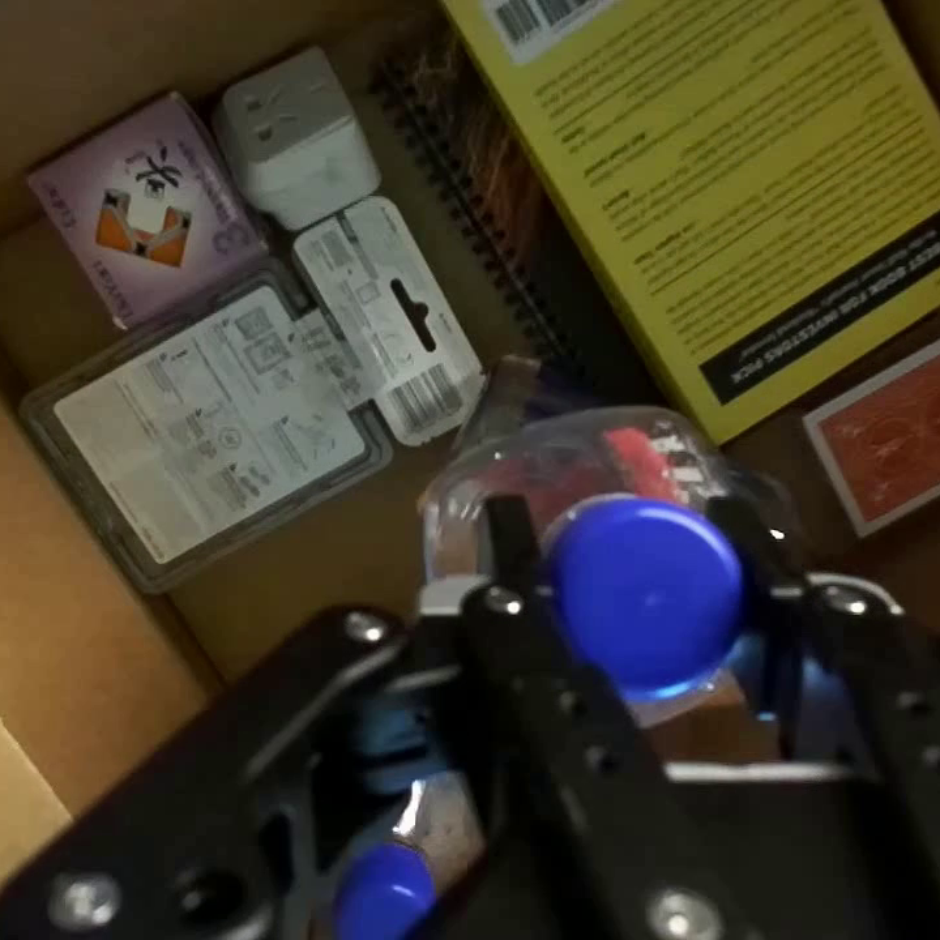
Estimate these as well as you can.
Of the blue cap at (646, 565) and the purple package, which sits deeper in the scene? Answer in JSON. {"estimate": "purple package"}
What width must the gripper clear to close on the white adapter, in cm? Answer in JSON. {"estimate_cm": 4.9}
Confirm or deny: the purple package is wider than 10 cm. Answer in JSON. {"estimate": false}
need distance the blue cap at (646, 565) to the white adapter at (286, 125)
Use cm. Answer in JSON. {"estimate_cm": 26.2}
